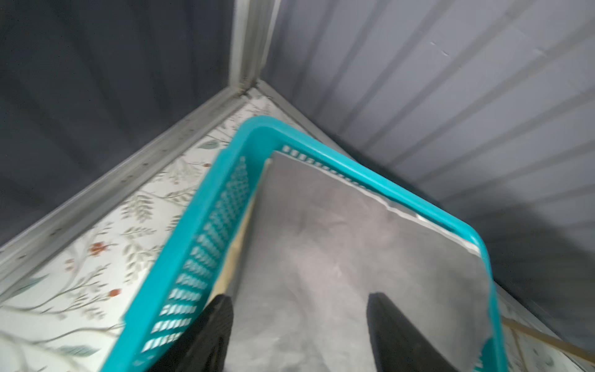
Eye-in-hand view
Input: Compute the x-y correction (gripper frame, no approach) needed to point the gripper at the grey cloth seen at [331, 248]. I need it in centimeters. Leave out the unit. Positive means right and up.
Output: (3.4, -5.4)
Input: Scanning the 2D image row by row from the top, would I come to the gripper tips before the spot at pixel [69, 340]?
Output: yes
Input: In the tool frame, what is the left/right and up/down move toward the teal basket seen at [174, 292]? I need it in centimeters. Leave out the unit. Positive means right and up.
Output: (-9.3, -5.2)
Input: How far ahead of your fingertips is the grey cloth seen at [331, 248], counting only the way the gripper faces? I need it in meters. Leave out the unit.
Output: 0.091
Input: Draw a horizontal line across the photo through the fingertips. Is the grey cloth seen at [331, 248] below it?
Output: no
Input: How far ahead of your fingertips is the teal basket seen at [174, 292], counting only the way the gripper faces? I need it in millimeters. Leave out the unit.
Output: 45
